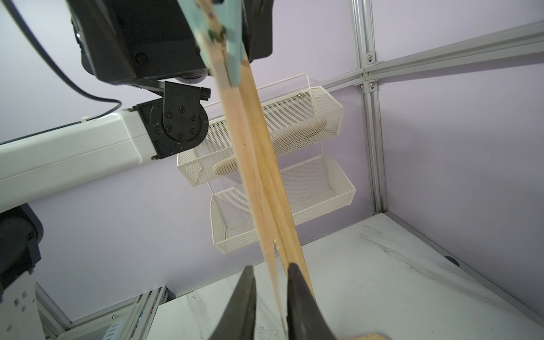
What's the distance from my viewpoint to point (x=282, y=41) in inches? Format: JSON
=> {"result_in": 18.1}
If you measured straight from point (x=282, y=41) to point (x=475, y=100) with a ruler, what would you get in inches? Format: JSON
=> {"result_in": 15.1}
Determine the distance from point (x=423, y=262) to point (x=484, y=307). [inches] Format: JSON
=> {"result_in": 4.1}
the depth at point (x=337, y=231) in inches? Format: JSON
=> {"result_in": 23.0}
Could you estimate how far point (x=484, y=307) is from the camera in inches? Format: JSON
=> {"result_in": 12.9}
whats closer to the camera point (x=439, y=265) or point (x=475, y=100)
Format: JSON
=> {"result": "point (x=475, y=100)"}
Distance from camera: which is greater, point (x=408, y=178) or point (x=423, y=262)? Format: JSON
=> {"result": "point (x=408, y=178)"}
